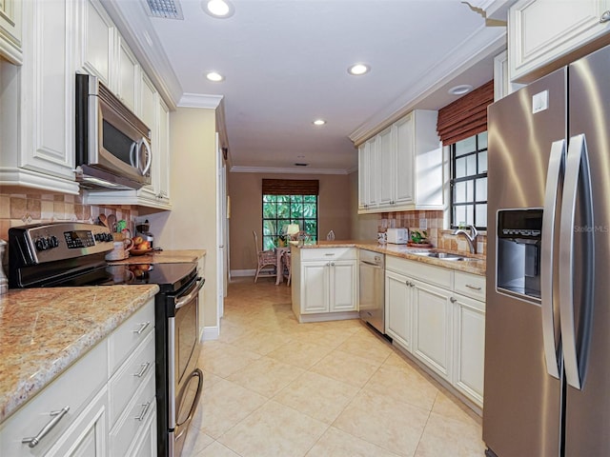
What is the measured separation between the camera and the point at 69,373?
711 millimetres

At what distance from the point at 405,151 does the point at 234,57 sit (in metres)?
1.91

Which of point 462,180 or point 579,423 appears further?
point 462,180

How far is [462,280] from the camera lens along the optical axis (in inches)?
76.3

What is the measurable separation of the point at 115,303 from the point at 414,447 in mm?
1609

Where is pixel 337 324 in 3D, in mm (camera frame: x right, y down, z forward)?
(375, 1091, 3570)

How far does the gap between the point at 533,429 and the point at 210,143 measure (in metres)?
3.08

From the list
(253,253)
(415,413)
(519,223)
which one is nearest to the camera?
(519,223)

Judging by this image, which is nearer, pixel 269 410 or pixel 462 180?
pixel 269 410

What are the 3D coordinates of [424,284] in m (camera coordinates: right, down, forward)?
(0.90, 0.42, 2.36)

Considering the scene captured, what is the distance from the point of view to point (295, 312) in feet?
12.5

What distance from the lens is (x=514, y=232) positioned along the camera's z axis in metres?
1.35

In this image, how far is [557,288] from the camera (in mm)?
1120

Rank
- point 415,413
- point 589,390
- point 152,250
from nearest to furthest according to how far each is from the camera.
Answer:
point 589,390, point 415,413, point 152,250

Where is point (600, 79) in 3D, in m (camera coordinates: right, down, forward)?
(0.96, -0.49, 1.02)

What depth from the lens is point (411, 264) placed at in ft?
8.39

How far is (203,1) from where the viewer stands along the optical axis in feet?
5.66

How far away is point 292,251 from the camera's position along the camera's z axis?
4020 millimetres

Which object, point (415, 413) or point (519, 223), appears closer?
point (519, 223)

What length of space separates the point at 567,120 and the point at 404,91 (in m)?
2.04

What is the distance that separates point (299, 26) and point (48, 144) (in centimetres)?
155

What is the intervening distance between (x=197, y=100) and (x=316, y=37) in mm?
1457

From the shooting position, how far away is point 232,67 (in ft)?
8.10
